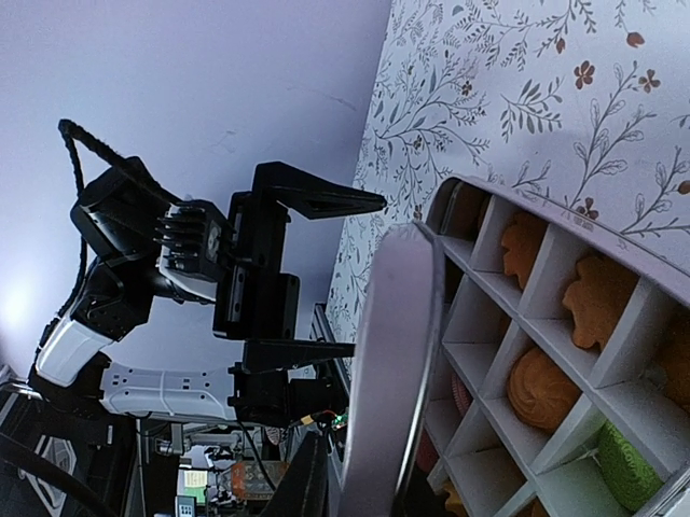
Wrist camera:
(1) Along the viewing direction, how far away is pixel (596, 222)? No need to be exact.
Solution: 152 mm
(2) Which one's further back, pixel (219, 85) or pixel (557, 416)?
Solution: pixel (219, 85)
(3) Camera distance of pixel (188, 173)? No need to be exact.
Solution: 559 mm
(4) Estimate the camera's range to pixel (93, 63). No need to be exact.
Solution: 443 mm
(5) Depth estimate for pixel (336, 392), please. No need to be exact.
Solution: 501 mm
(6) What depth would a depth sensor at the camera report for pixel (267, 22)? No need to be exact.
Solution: 500 mm
